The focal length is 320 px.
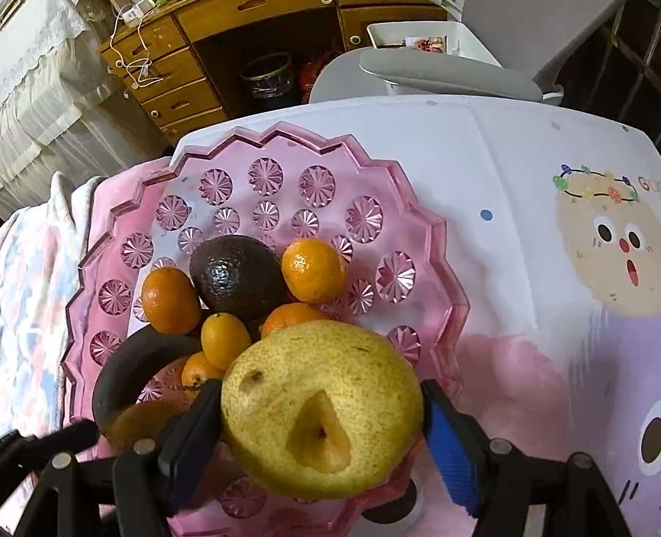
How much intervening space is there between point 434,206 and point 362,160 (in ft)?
0.279

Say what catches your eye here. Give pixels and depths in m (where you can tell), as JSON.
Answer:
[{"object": "yellow pear", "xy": [300, 398], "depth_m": 0.084}, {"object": "apple", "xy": [137, 418], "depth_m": 0.119}, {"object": "cartoon-printed cloth", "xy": [627, 255]}, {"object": "wooden desk", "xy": [244, 15]}]

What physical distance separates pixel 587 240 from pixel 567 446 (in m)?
0.171

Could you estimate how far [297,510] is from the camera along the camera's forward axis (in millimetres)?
121

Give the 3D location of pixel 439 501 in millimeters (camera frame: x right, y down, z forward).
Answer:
(74, 150, 154)

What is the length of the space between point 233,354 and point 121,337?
0.113 metres

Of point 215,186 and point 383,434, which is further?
point 215,186

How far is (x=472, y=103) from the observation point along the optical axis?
0.287m

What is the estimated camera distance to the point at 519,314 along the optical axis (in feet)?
0.639

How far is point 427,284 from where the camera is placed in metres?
0.154

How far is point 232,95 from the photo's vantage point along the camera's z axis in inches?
44.10

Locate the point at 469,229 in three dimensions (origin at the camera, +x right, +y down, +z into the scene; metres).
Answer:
(0.109, -0.032, 0.228)

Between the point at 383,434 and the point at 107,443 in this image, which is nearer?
the point at 383,434

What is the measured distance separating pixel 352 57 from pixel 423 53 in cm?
48.9

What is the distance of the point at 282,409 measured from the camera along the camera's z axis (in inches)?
3.24

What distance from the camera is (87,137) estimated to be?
94.0 cm

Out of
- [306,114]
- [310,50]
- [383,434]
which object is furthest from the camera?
[310,50]

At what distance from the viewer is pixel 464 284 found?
21.1 centimetres
